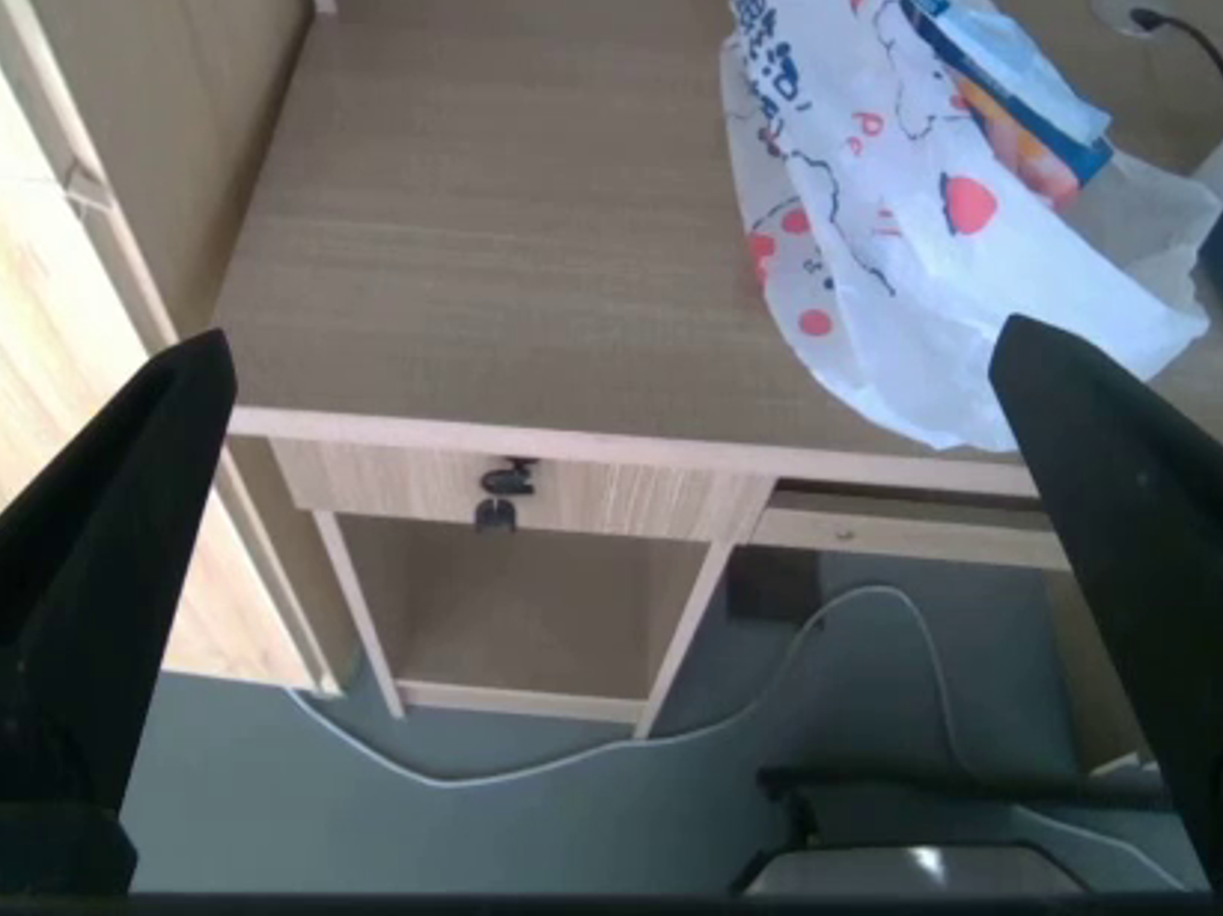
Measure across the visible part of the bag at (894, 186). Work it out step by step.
Real size ≈ 16.7 cm
Endpoints: (771, 307), (1037, 47)
Size in pixels = √((1037 − 771)² + (307 − 47)²) = 372 px
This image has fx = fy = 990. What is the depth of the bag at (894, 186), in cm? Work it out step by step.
Distance from the camera = focal length × real size / size in pixels = 990 × 16.7 / 372 = 44.4 cm
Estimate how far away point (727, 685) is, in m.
1.14
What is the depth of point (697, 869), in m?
1.03
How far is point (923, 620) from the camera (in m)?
1.19
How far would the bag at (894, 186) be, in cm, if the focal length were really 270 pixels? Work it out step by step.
Distance from the camera = focal length × real size / size in pixels = 270 × 16.7 / 372 = 12.1 cm
